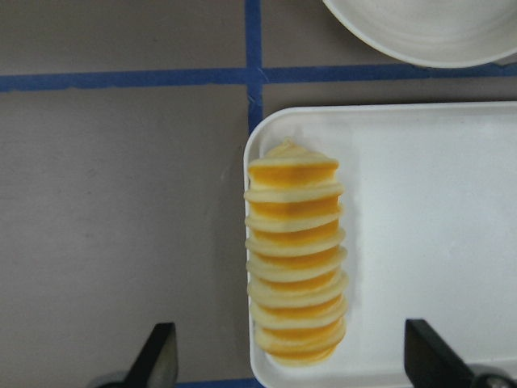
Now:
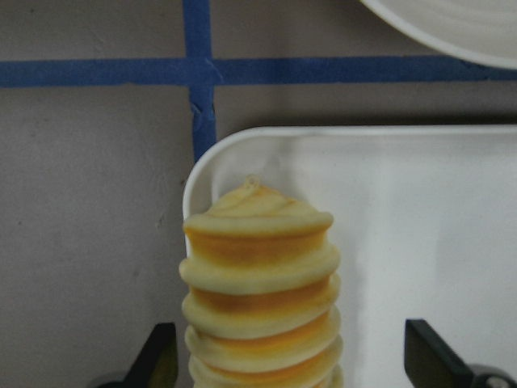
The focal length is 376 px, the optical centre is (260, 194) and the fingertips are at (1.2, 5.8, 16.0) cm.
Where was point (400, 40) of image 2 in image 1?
[375, 55]
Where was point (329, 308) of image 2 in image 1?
[338, 218]
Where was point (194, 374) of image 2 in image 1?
[252, 265]
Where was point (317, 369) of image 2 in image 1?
[332, 260]
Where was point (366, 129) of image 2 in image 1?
[357, 107]
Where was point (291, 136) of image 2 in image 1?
[311, 112]
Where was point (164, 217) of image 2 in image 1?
[227, 172]
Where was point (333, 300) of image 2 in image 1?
[340, 214]
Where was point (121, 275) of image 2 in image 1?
[196, 214]
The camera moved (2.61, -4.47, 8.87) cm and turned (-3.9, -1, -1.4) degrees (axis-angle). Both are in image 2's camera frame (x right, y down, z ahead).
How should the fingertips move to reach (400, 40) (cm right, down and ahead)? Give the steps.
Match in image 1: (375, 55)
Lens distortion: small
With the camera's turn undone = (375, 55) rotated by (3.9, 1, 1.4) degrees = (389, 27)
Shift in y = 27 − 40 = -13 px
Pixels from centre = 27 − 194 = -167 px
Depth = (focal length × move down − pixels from centre × move ahead) ÷ shift = (376 × (-4.47) − (-167) × 8.87) ÷ (-13) = (-1680.72 − (-1481.29)) ÷ (-13) = -199.43 ÷ (-13) = 15.3 cm
Right of the camera = (x − centre x) × depth ÷ focal length = (400 − 260) × 15.3 ÷ 376 = 5.7 cm
Down from the camera = (y − centre y) × depth ÷ focal length = (40 − 194) × 15.3 ÷ 376 = -6.3 cm
Offset = (right, down, depth) − fingertips = (5.7, -6.3, 15.3) − (1.2, 5.8, 16.0) = (4.5, -12.1, -0.7) cm
Between the fingers? no
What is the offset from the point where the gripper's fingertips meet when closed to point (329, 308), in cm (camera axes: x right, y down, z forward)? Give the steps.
Match in image 1: (338, 218)
Lens distortion: small
With the camera's turn undone = (338, 218) rotated by (3.9, 1, 1.4) degrees = (344, 194)
Shift in y = 194 − 308 = -114 px
Pixels from centre = 194 − 194 = 0 px
Depth = (focal length × move down − pixels from centre × move ahead) ÷ shift = (376 × (-4.47) − 0 × 8.87) ÷ (-114) = (-1680.72 − 0) ÷ (-114) = -1680.72 ÷ (-114) = 14.7 cm
Right of the camera = (x − centre x) × depth ÷ focal length = (329 − 260) × 14.7 ÷ 376 = 2.7 cm
Down from the camera = (y − centre y) × depth ÷ focal length = (308 − 194) × 14.7 ÷ 376 = 4.5 cm
Offset = (right, down, depth) − fingertips = (2.7, 4.5, 14.7) − (1.2, 5.8, 16.0) = (1.5, -1.3, -1.3) cm
Between the fingers? maybe
